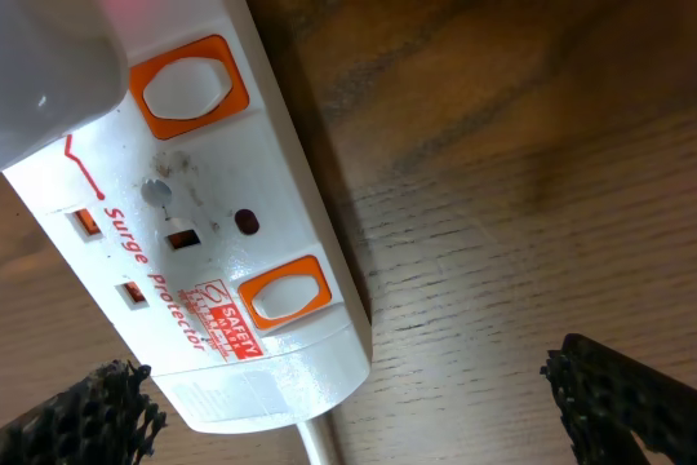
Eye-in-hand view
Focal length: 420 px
> how much sideways and how much vertical for the gripper to target the white adapter at x=9, y=78
Roughly 4.2 centimetres to the left and 6.7 centimetres up.
> Compute the x-y correction (end-effector frame, no approach) needed to point the gripper at the orange switch at x=183, y=84.
3.0 centimetres to the left and 6.3 centimetres up in the gripper frame.
> How far ahead along the tool axis is the orange switch at x=183, y=84 from the TCP?
1.8 centimetres from the fingertips.
